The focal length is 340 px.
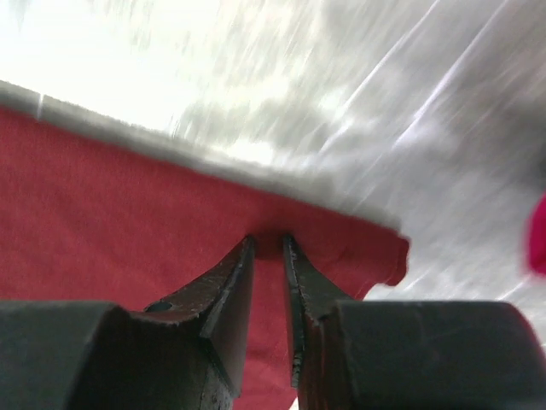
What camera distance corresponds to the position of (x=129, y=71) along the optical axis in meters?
0.11

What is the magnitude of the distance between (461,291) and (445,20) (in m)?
0.13

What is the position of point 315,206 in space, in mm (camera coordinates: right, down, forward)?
(15, 1, 141)

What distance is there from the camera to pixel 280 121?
4.78 inches

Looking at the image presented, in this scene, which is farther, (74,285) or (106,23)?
(74,285)

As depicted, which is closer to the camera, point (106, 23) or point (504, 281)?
point (106, 23)

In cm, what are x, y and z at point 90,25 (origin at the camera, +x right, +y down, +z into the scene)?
(-6.0, -5.6, 10.4)

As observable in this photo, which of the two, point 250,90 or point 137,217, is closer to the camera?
point 250,90

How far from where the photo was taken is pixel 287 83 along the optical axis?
114 millimetres

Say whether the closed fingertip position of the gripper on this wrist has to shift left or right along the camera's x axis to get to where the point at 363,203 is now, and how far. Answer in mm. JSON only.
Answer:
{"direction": "right", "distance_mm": 41}

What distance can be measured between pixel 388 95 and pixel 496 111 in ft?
0.13

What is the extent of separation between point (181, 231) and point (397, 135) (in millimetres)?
101

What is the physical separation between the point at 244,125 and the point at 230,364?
0.266 feet

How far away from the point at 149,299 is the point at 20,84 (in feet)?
0.38

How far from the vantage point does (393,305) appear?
33mm

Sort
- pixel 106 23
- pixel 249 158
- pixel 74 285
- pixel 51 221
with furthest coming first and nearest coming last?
pixel 74 285 > pixel 51 221 > pixel 249 158 > pixel 106 23

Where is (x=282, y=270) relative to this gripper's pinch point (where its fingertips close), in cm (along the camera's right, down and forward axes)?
(0.7, 1.4, 1.5)

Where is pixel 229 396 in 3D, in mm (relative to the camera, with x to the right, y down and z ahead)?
(-16, 61, 105)

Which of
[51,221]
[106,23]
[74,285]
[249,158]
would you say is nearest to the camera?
[106,23]

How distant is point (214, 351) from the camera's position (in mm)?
80

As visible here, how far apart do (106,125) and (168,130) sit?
2.3 cm

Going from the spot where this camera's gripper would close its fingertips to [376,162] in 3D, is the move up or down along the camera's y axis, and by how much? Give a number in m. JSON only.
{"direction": "up", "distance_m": 0.034}

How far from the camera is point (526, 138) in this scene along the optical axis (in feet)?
0.41

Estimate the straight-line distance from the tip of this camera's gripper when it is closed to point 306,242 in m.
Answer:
0.02

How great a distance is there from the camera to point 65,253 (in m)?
0.16

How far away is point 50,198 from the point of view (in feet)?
0.47

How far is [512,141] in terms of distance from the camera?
0.410 feet
